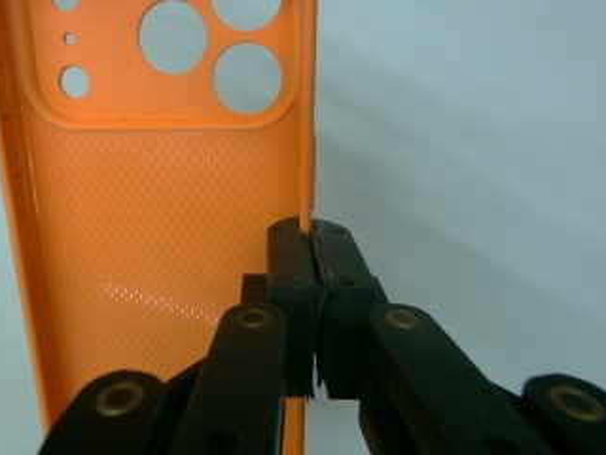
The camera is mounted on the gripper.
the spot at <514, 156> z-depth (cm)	18.7
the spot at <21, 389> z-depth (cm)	18.2
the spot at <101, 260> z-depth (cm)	9.3
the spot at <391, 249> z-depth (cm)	18.4
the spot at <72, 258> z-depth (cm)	9.4
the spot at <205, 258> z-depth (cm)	9.3
